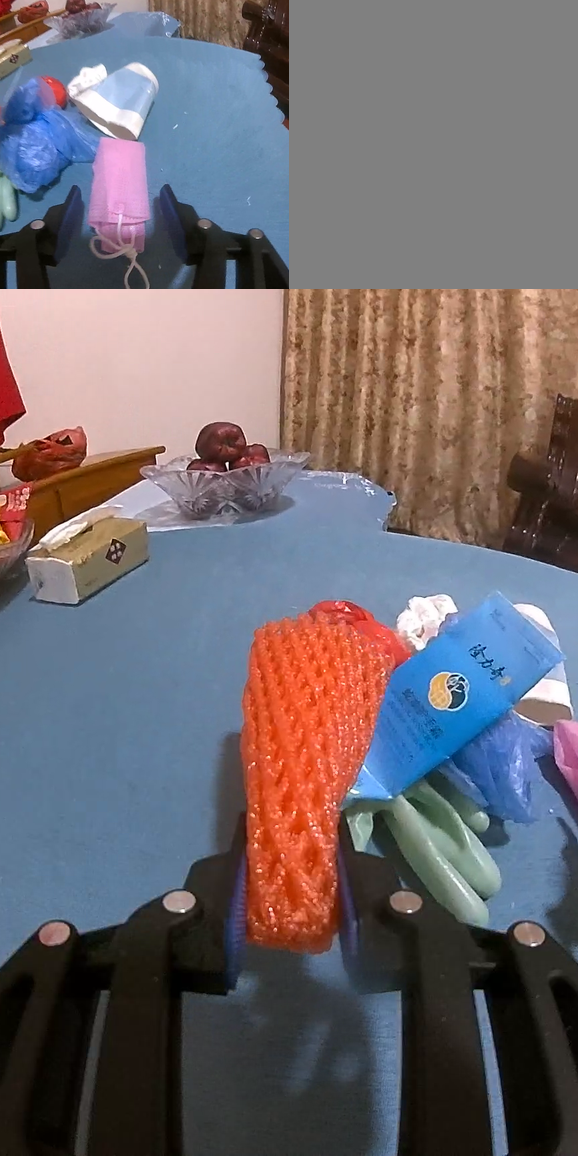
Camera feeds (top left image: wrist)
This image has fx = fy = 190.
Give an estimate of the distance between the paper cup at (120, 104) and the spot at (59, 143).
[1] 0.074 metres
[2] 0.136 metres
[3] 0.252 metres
[1] 0.074 metres
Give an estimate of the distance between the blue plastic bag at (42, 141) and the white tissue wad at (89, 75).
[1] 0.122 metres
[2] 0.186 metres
[1] 0.122 metres
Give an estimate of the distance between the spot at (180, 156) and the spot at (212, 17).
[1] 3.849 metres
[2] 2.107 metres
[2] 2.107 metres
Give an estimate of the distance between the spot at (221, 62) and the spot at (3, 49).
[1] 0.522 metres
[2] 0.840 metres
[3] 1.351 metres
[1] 0.522 metres
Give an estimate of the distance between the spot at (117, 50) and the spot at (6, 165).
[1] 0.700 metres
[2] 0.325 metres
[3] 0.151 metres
[2] 0.325 metres
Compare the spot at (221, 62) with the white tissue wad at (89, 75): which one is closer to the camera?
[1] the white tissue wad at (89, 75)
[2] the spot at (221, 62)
[1] the white tissue wad at (89, 75)
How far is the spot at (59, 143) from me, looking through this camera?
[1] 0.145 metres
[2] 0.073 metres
[1] 0.145 metres
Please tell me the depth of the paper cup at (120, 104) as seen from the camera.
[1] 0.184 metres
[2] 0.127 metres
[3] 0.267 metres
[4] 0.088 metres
[1] 0.184 metres
